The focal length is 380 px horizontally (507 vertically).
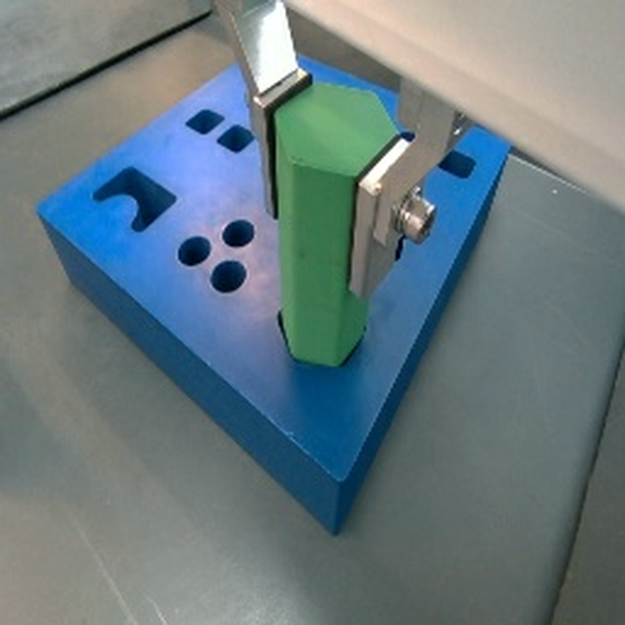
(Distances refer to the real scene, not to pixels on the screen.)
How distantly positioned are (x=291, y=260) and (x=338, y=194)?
0.031 meters

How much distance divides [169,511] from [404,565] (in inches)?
4.68

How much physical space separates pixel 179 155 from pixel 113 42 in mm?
275

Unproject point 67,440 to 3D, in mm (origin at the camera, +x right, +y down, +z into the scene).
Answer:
(-136, 55, 215)

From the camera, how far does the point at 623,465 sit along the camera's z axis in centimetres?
18.9

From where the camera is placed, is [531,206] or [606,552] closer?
[606,552]

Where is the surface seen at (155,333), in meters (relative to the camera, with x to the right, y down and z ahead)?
(-0.083, 0.009, 0.209)

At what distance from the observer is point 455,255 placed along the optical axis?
223 millimetres

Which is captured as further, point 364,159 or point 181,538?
point 181,538

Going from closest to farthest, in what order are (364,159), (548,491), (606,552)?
(364,159) < (606,552) < (548,491)

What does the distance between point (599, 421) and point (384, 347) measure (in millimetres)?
139

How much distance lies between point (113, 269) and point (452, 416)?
20.4cm

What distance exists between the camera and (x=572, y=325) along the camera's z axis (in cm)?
25.3

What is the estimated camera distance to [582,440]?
0.213m

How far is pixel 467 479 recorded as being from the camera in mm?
202

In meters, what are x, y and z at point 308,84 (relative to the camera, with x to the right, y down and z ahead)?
(0.001, -0.063, 0.139)

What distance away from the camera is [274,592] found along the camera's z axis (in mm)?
176

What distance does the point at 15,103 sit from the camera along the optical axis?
394 millimetres

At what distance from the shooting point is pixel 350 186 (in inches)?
4.68

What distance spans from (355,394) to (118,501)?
0.131m

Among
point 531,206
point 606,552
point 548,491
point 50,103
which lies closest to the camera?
point 606,552

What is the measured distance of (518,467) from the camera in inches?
8.07

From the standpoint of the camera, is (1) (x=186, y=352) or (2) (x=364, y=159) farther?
(1) (x=186, y=352)
